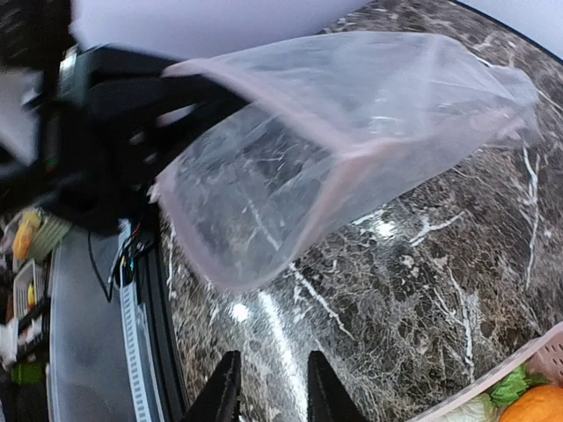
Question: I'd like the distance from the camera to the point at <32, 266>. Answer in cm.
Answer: 102.8 centimetres

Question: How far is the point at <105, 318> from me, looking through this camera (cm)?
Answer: 50.5 centimetres

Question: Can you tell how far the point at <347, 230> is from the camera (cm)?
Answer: 34.3 centimetres

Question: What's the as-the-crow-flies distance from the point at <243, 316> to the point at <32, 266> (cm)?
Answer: 123.5 centimetres

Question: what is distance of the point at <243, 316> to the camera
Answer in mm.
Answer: 364 millimetres

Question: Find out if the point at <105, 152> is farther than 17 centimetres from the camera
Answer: no

